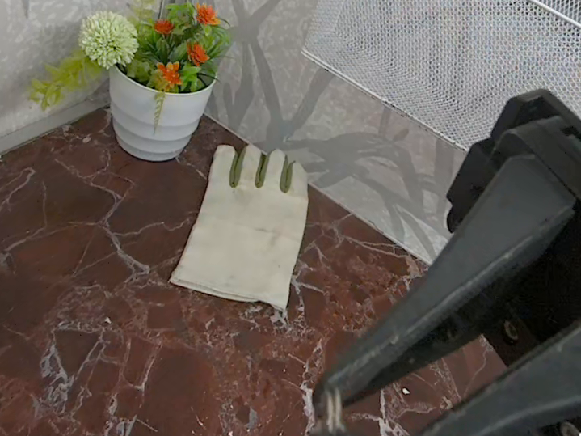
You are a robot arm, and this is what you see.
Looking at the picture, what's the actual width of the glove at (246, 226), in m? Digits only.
0.131
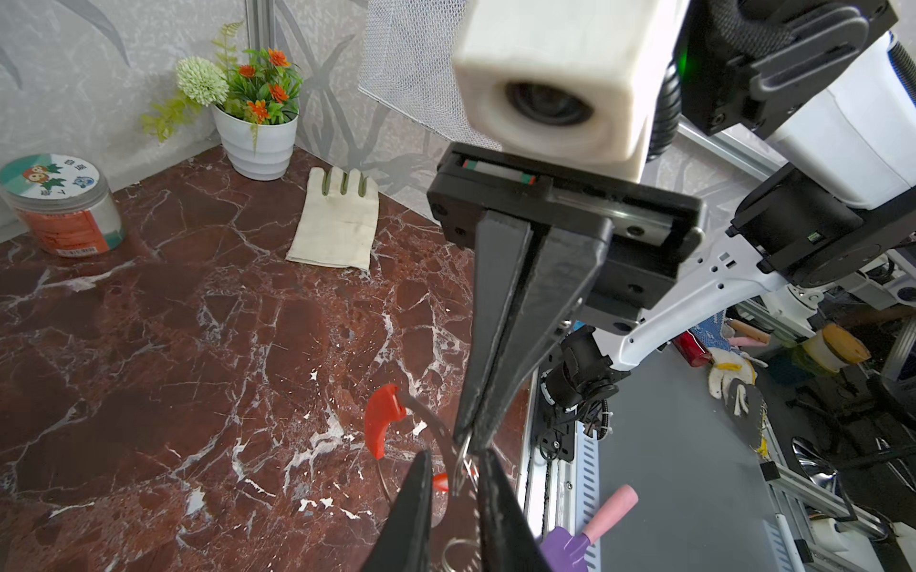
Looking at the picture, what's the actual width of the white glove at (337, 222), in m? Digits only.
0.133
